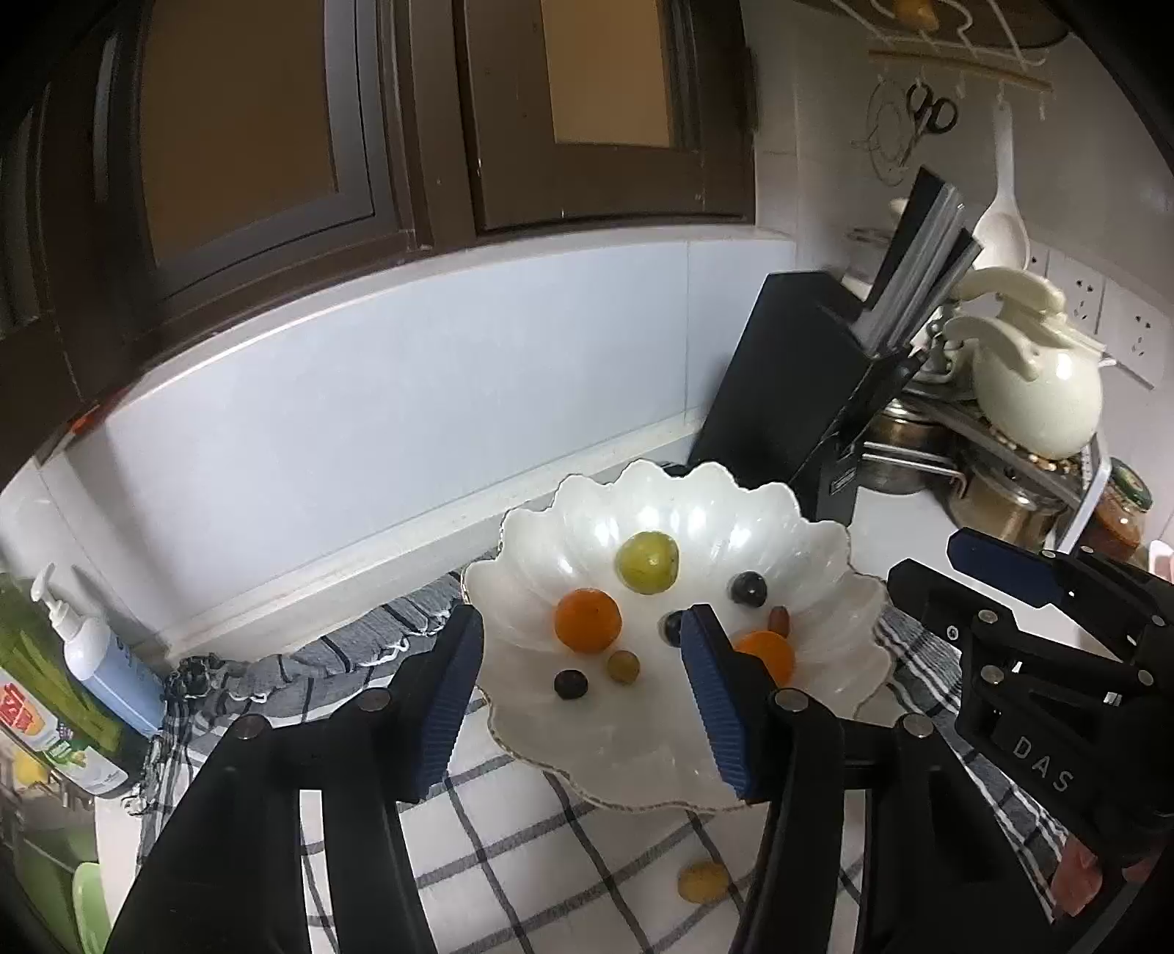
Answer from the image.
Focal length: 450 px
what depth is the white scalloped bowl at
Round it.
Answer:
24 centimetres
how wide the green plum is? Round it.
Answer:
5 centimetres
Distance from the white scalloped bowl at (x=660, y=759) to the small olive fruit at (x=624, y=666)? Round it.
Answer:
7 centimetres
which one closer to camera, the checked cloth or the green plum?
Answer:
The checked cloth
